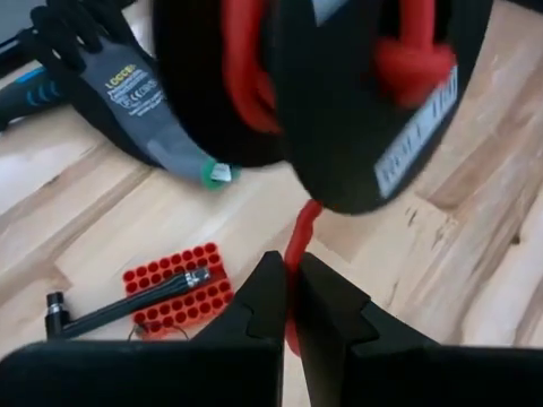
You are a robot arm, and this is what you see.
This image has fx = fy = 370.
Q: Is pixel (63, 302) further back in the scene than pixel (127, 112)?
A: nope
Q: how far away is the red bit holder near (201, 297) from the camera in this shot
(in cm)
A: roughly 23.1 centimeters
Q: Estimate how far from the lens pixel (53, 50) is. (in cm)
A: roughly 29.4 centimeters
Q: Tell me if pixel (3, 139) is beyond 40 centimeters from the camera.
A: nope
Q: I want to know how far pixel (34, 165) is from the camera. (in cm)
A: roughly 28.8 centimeters
Q: I need to know: is pixel (466, 356) nearer the camera than pixel (221, 207) is?
A: yep
